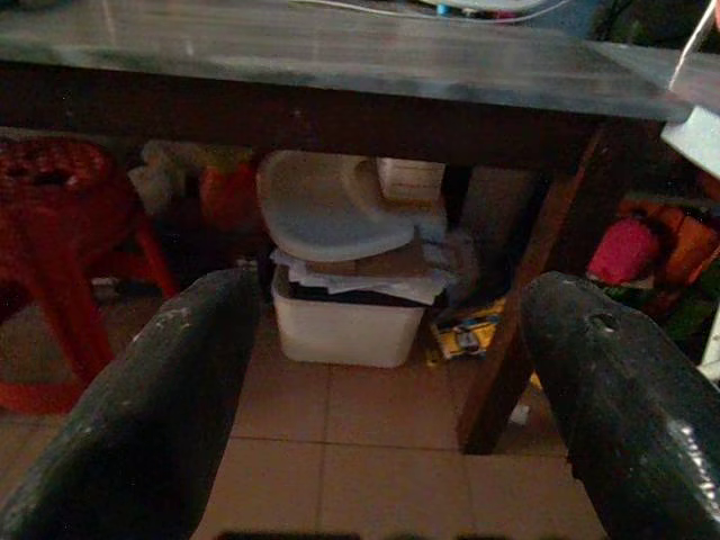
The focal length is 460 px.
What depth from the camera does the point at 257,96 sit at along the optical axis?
0.43 m

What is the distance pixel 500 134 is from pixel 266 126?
235mm

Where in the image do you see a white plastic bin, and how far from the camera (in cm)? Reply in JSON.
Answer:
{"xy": [349, 320], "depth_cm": 89.8}

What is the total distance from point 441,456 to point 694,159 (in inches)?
25.88

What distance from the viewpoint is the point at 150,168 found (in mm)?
940

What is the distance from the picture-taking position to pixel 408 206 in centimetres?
99.2

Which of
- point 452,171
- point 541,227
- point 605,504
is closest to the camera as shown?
point 605,504

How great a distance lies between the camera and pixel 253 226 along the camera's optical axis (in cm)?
100.3

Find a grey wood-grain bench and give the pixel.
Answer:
[338,51]

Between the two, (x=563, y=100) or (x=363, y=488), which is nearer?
(x=563, y=100)

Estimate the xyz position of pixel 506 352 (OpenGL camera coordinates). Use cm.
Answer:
(21.2, -12.2, -68.6)

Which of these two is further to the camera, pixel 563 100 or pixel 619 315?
pixel 563 100

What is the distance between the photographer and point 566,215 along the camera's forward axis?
52.3 centimetres

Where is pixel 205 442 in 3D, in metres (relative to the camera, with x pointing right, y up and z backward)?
(-0.025, -0.027, -0.072)

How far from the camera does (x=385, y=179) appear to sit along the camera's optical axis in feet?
3.29

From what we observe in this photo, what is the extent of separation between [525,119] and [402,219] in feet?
1.64

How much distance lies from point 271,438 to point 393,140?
63.6 centimetres

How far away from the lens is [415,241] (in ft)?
3.10

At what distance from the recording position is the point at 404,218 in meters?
0.95
